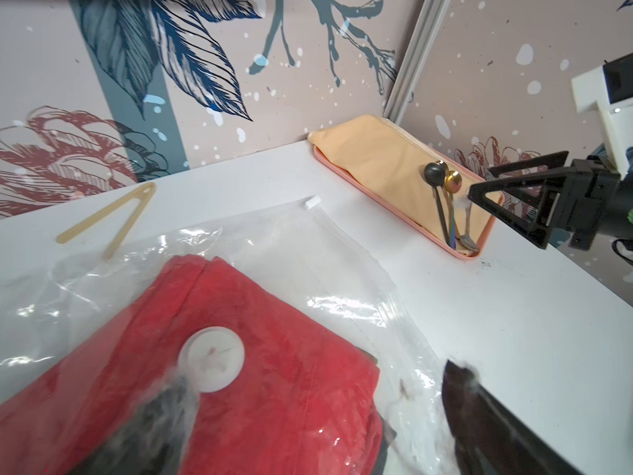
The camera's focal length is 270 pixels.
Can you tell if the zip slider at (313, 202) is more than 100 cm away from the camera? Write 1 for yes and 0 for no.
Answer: 0
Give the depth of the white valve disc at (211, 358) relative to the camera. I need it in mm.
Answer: 232 mm, roughly.
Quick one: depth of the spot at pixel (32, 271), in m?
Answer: I'd say 0.326 m.
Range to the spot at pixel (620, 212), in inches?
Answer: Depth: 8.8 in.
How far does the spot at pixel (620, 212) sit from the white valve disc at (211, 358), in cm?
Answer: Roughly 36.9 cm in a straight line.
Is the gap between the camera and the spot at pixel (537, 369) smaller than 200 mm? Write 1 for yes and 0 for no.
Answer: 0
